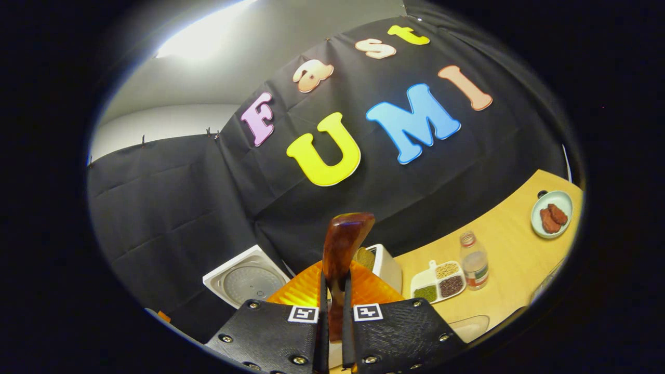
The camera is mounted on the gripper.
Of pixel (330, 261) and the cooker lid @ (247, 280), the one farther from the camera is the cooker lid @ (247, 280).
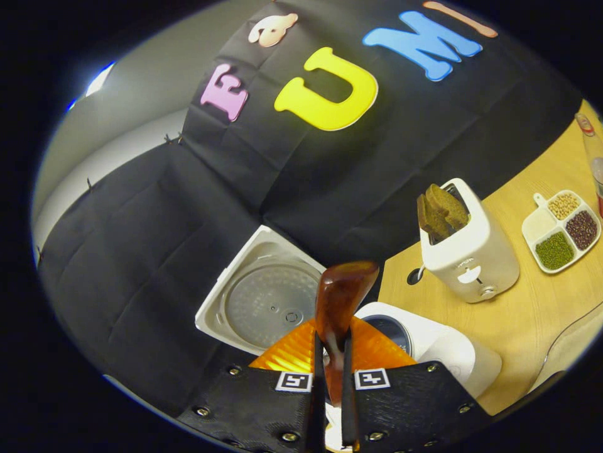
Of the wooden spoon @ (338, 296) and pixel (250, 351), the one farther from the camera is pixel (250, 351).
